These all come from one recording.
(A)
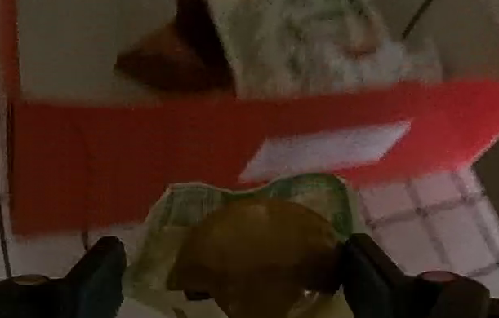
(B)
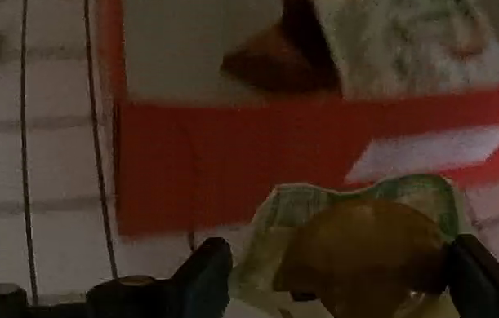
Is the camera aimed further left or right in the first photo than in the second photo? right
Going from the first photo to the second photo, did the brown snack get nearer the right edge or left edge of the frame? right edge
